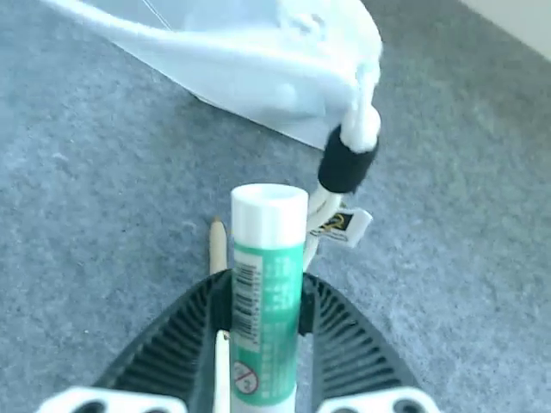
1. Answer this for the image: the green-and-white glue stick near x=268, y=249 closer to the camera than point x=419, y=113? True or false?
true
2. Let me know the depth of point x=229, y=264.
9.8 in
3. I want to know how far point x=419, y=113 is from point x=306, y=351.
8.6 in
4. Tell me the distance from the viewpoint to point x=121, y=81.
12.1 in
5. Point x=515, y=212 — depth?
11.7 in
